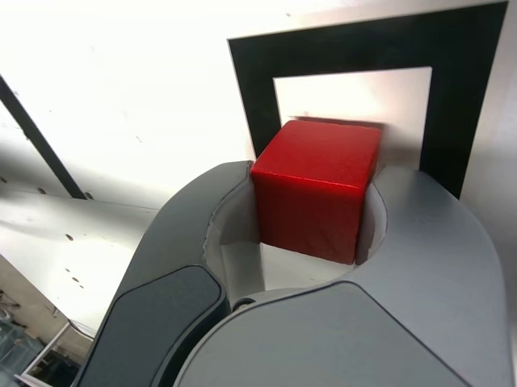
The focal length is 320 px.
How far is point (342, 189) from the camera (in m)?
0.097
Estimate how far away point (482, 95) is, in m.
0.113
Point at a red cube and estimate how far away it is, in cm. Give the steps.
Pixel: (315, 193)
Endpoints: (250, 168), (365, 194)
Span in the image = sqrt((365 - 250)^2 + (194 - 168)^2) = 118 px
Real span ≈ 3.8 cm
Depth = focal length * real span / span in the image = 320 * 3.8 / 118 = 10.3 cm
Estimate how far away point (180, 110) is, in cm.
16.9
